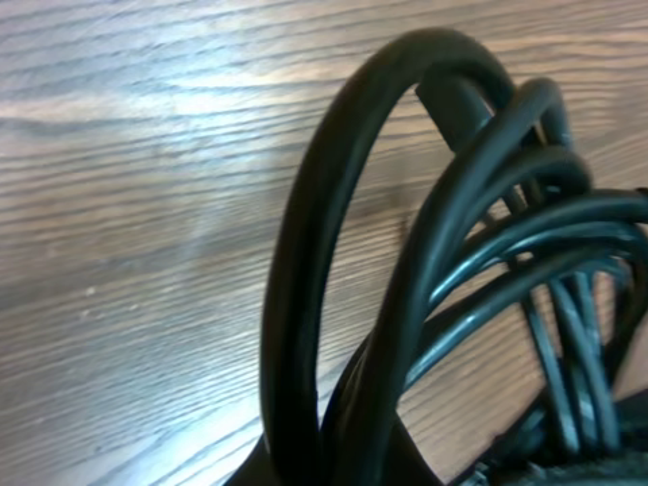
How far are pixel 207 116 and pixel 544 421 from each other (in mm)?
185

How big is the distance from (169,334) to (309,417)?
17.1 centimetres

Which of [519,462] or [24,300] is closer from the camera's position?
[519,462]

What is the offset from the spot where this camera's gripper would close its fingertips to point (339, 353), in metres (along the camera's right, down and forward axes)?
(0.005, 0.030, 0.159)

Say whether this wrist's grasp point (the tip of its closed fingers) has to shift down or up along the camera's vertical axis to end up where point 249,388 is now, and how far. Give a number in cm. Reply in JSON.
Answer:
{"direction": "down", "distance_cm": 4.4}

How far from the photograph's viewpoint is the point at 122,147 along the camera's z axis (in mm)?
200

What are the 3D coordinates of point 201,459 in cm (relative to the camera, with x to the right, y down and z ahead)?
(-6.4, 11.4, 23.3)

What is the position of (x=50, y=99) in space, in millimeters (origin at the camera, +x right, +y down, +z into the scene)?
(-114, -60, 188)

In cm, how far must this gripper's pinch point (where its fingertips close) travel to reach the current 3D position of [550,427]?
6.5

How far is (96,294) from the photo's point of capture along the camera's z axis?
20.4cm

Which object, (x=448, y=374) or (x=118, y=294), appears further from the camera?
(x=448, y=374)

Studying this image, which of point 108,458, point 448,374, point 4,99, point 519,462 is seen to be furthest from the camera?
point 448,374

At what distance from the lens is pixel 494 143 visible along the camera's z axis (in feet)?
0.263

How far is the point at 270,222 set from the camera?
22.9cm

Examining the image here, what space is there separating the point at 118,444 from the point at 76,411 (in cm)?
2.6

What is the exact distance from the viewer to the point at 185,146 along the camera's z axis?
8.24 inches

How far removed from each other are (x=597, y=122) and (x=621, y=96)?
3.2cm

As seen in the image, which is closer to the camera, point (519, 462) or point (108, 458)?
point (519, 462)

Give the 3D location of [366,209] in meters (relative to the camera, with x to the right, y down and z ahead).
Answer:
(0.024, -0.019, 0.249)

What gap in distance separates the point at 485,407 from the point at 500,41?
245mm

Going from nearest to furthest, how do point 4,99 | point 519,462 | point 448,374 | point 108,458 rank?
point 519,462
point 4,99
point 108,458
point 448,374

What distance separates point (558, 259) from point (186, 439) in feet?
0.663

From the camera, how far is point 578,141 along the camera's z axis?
303mm

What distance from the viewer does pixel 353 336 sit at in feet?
0.840

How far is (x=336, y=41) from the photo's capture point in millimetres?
229

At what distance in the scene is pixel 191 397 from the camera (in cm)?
22.6

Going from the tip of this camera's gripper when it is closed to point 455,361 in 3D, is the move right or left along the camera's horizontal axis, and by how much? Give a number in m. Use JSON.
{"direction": "right", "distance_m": 0.084}
